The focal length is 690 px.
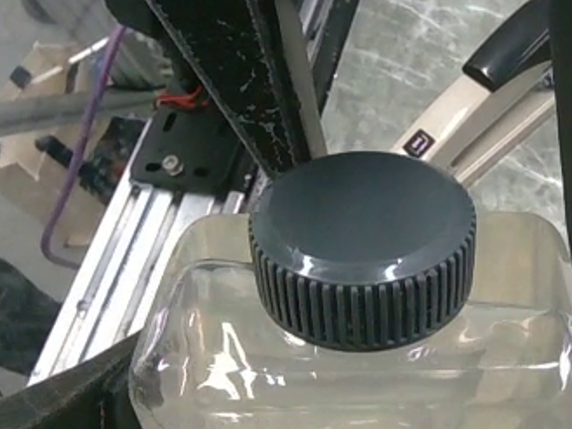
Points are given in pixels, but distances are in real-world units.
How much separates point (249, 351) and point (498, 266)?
4.4cm

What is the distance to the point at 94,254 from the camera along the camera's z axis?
445 millimetres

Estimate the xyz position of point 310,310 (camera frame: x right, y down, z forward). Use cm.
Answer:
(0.4, 1.4, 9.8)

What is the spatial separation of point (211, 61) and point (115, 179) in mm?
1397

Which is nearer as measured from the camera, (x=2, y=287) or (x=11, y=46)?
(x=2, y=287)

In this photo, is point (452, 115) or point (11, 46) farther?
point (11, 46)

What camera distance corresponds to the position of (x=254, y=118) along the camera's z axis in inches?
4.96

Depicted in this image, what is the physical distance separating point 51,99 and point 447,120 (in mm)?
788

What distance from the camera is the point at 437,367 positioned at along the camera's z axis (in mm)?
97

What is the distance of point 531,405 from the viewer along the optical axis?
3.77 inches

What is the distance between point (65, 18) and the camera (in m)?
1.21

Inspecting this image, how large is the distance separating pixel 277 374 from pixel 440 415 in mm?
25

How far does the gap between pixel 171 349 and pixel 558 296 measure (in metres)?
0.06

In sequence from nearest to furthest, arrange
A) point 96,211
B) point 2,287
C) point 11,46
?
1. point 2,287
2. point 96,211
3. point 11,46

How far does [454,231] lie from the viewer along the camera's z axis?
0.319ft

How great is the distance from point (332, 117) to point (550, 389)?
35.7cm

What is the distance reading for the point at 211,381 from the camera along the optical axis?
0.338 ft

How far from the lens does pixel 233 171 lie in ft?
1.44

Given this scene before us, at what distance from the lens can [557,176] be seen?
14.42 inches

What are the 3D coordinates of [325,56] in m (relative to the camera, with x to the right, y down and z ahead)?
(0.028, -0.107, 0.470)

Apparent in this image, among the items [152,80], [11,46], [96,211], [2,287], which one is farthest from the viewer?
[11,46]

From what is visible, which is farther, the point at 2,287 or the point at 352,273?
the point at 2,287

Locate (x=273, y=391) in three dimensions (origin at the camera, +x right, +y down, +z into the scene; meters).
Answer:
(-0.002, 0.026, 0.100)
